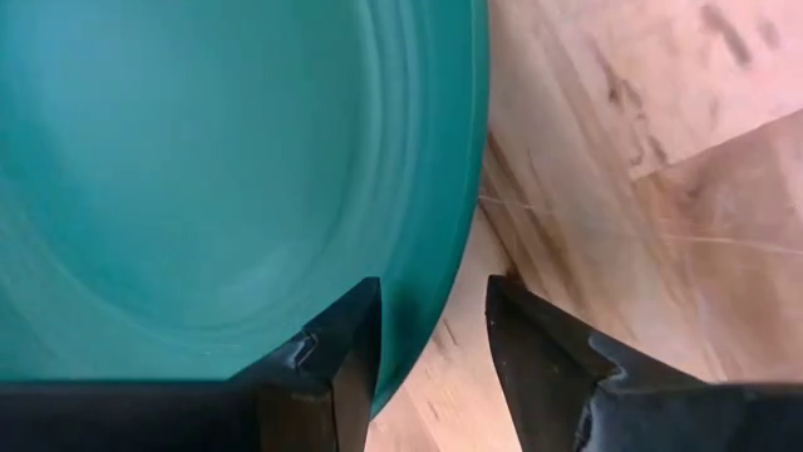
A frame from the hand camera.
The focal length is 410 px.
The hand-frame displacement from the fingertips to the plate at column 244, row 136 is 60 millimetres left, 36 millimetres up and 33 millimetres forward.
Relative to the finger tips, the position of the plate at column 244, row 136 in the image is higher.
